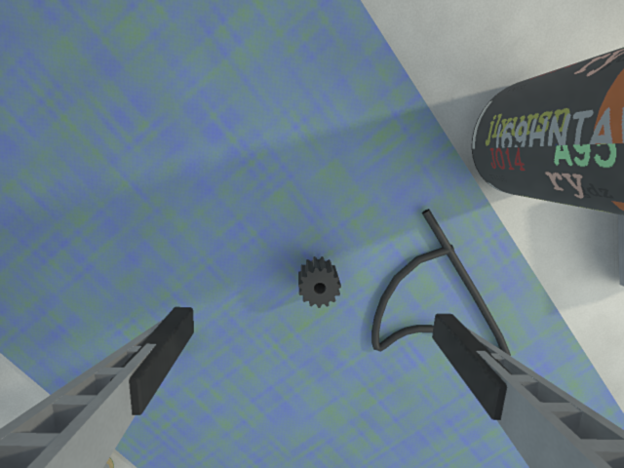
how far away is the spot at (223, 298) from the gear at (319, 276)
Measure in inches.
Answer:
2 inches
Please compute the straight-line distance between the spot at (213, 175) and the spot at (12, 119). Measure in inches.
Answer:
4 inches
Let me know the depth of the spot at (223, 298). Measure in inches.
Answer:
7 inches
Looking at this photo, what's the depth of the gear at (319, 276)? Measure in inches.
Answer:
6 inches
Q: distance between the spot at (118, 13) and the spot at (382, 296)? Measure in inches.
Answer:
7 inches
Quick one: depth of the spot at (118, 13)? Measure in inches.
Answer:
5 inches
